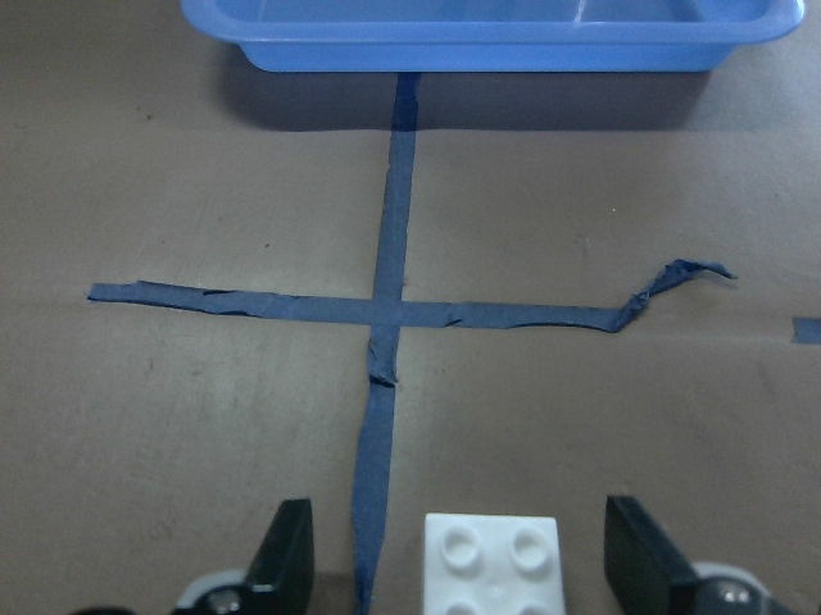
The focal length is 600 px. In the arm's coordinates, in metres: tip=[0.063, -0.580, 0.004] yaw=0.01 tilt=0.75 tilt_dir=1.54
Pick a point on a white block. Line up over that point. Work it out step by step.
White block: pixel (489, 564)
Where the gripper would land: (457, 522)
Offset right in the picture ~ 0.006 m
Offset up in the picture ~ -0.014 m
Picture right, in the arm's axes = (cos(yaw), sin(yaw)) = (cos(0.01), sin(0.01)) = (1.000, 0.010)
Picture up, in the arm's axes = (-sin(yaw), cos(yaw)) = (-0.010, 1.000)
Move = offset right * picture right + offset up * picture up = 0.006 * (1.000, 0.010) + (-0.014) * (-0.010, 1.000) = (0.006, -0.014) m
New position = tip + move = (0.063, -0.580) + (0.006, -0.014) = (0.069, -0.594) m
Length of the move = sqrt(0.006**2 + (-0.014)**2) = 0.015 m
Lined up to begin with (within 0.02 m)? 0.015 < 0.02, so yes
